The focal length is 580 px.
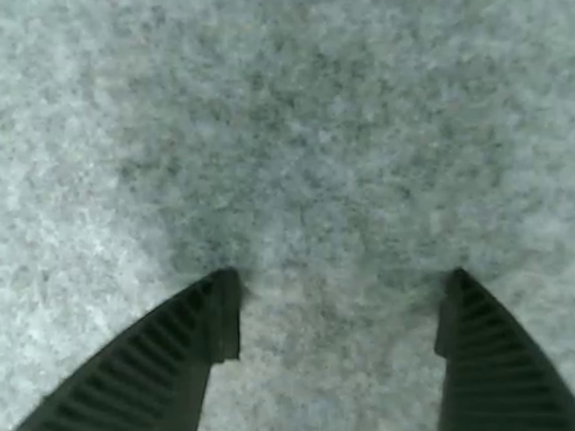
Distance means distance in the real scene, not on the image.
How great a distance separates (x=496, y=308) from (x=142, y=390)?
0.06 meters

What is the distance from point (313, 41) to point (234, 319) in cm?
5.2

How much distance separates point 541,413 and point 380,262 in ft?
0.13

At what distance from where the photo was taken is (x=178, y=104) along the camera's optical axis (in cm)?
9.7

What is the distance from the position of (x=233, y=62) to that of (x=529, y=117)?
2.02 inches

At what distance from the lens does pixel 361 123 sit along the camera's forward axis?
0.328 ft

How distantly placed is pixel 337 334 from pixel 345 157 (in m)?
0.04

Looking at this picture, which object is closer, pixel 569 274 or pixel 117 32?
pixel 117 32

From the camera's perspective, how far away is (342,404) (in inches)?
4.99

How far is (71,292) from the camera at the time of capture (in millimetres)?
112

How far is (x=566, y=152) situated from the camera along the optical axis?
10.4cm

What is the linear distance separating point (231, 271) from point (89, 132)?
36 millimetres

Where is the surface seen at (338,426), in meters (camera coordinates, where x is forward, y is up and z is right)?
(0.129, -0.046, 0.011)

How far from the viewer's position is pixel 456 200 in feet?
0.35

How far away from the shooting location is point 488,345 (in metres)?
0.10

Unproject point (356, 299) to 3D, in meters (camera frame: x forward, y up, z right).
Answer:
(0.115, -0.017, 0.014)

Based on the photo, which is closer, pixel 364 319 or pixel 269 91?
pixel 269 91

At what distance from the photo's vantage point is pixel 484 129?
10.1cm

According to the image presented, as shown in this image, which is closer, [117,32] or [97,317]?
[117,32]

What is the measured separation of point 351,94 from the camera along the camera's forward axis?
0.10 m

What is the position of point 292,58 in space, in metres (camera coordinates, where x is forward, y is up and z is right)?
(0.095, 0.026, 0.001)
